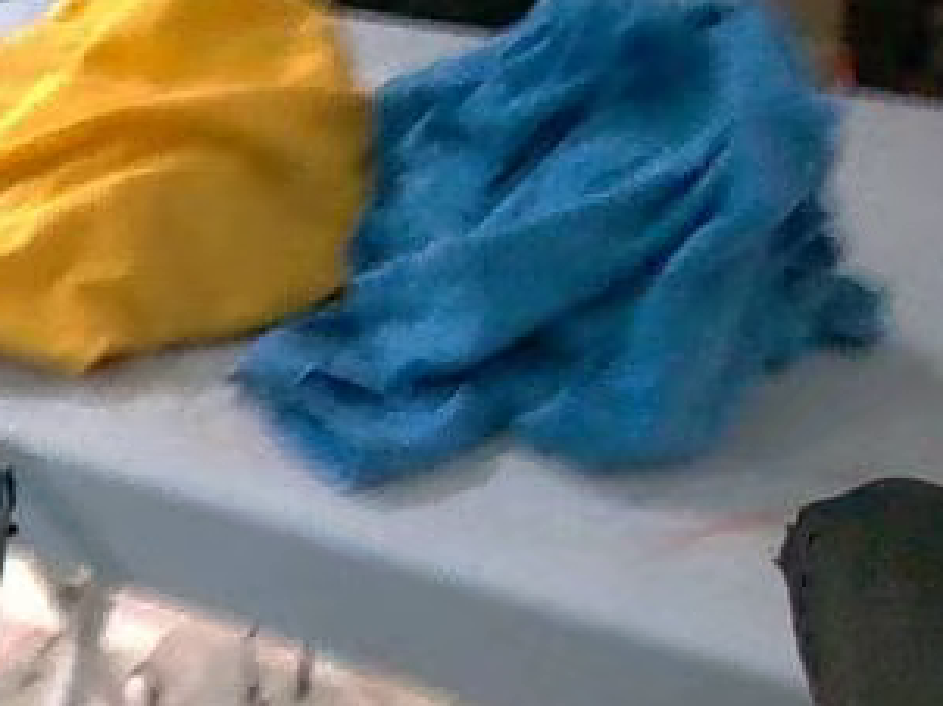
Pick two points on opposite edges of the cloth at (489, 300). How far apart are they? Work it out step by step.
Physical size: about 17.5 cm
Opposite edges: (278, 424), (825, 104)
Size in the image = sqrt((825 - 278)^2 + (424 - 104)^2) = 634 px
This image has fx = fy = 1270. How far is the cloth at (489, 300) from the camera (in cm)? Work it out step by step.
Distance = focal length * physical size / size in the image = 1270 * 17.5 / 634 = 35.1 cm
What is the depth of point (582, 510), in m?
0.321
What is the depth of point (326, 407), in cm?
33.6
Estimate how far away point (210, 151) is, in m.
0.402
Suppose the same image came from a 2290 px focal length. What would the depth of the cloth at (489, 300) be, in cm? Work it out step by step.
Distance = focal length * physical size / size in the image = 2290 * 17.5 / 634 = 63.2 cm
